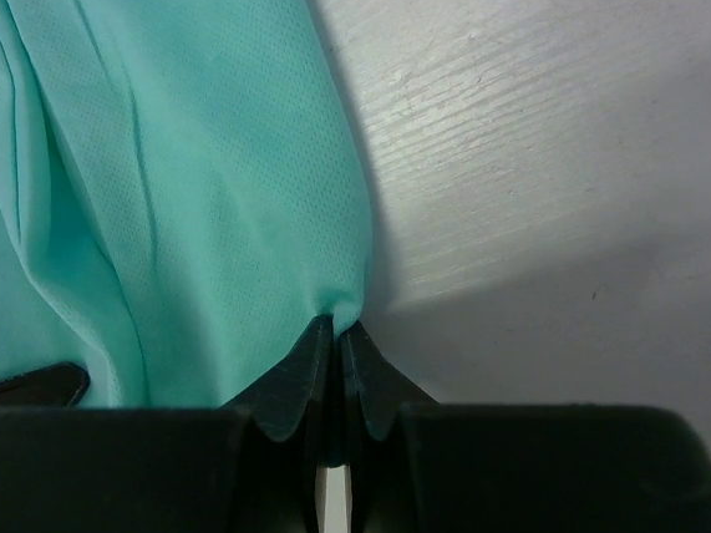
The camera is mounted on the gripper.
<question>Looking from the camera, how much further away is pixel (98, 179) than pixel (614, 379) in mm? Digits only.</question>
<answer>40</answer>
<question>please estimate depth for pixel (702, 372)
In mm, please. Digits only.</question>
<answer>115</answer>
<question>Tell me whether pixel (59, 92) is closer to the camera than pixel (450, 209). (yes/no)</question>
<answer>no</answer>
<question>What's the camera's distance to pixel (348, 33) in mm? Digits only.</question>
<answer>128</answer>
